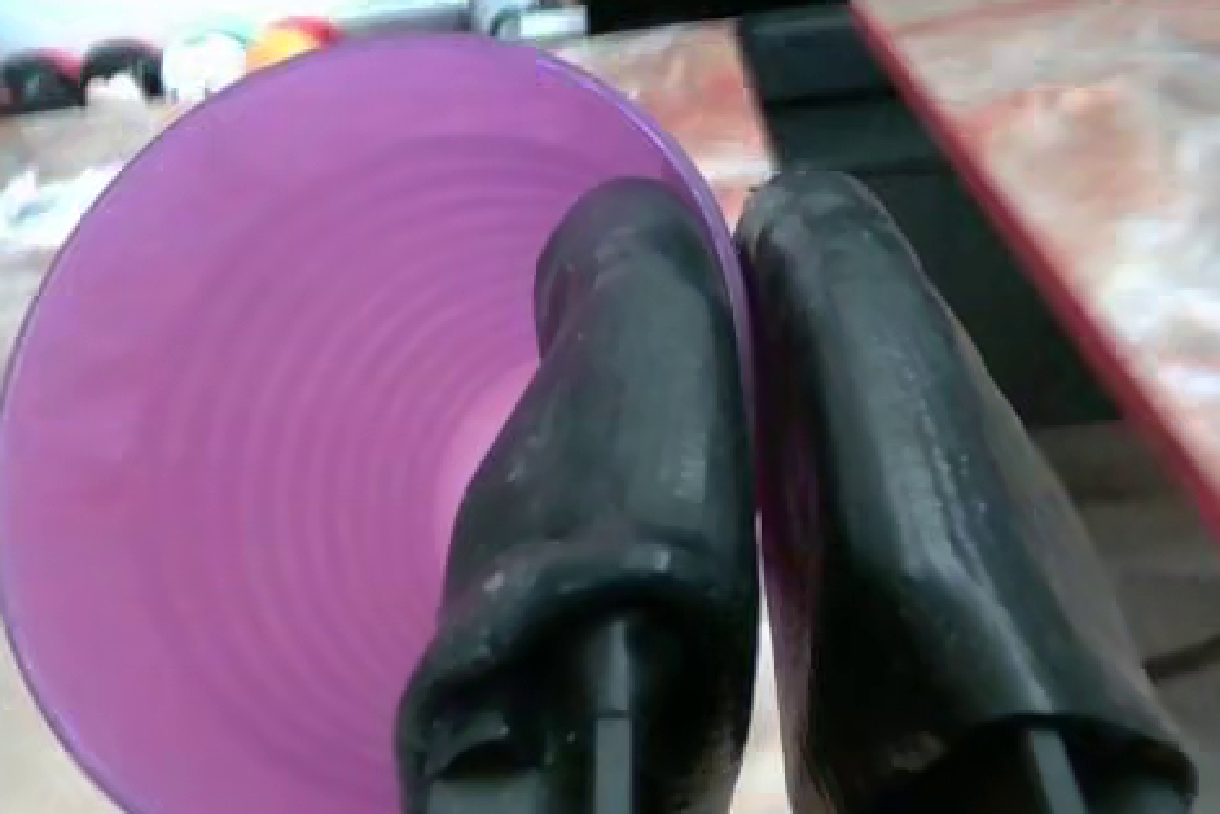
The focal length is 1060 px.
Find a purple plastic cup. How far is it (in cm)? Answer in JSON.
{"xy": [273, 359], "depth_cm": 12.1}
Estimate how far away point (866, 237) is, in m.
0.081
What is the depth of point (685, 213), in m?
0.084
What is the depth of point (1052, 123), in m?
0.522
